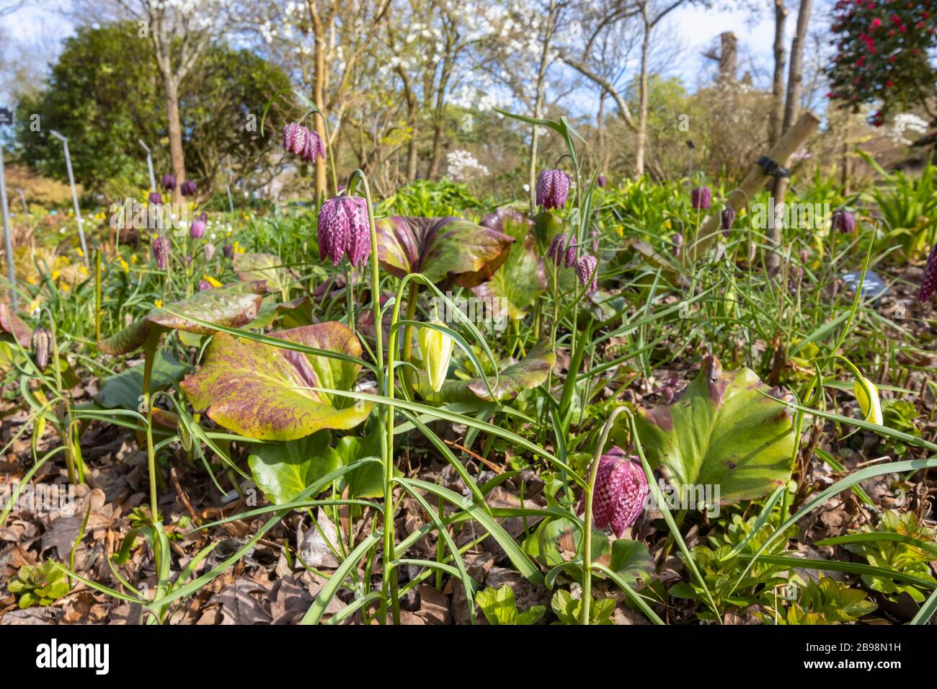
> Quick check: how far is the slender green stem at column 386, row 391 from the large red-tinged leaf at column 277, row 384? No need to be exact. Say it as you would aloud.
Eighteen centimetres.
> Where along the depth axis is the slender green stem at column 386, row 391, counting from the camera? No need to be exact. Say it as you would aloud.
Forty-seven centimetres.
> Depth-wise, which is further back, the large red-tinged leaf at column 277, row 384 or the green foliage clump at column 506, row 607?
The large red-tinged leaf.
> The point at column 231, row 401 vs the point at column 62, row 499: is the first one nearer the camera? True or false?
True.
